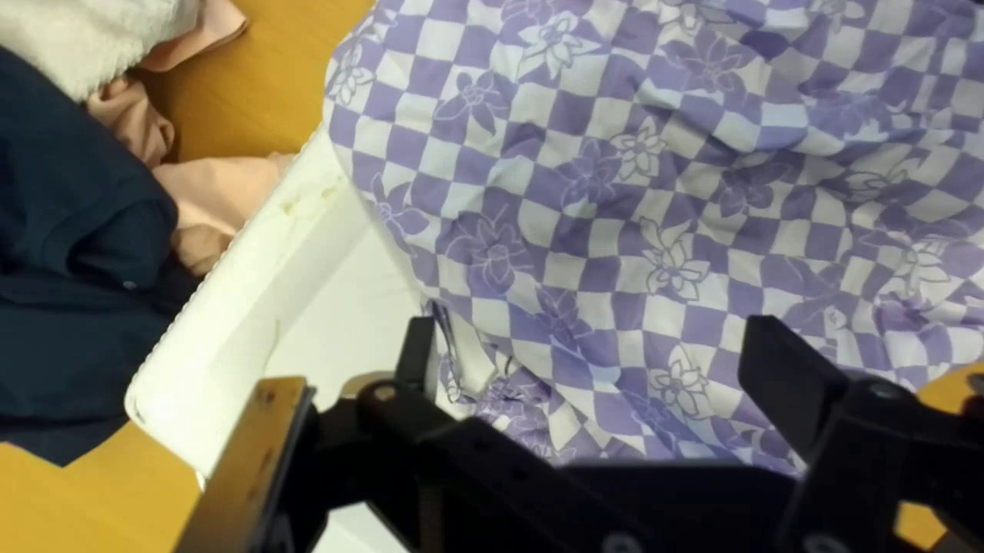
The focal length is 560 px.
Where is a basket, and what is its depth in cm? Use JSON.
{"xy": [331, 307], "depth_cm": 25.6}
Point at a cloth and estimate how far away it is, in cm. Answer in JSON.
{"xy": [615, 191], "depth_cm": 22.1}
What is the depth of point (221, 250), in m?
0.378
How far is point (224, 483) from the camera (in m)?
0.083
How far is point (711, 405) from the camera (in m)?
0.230
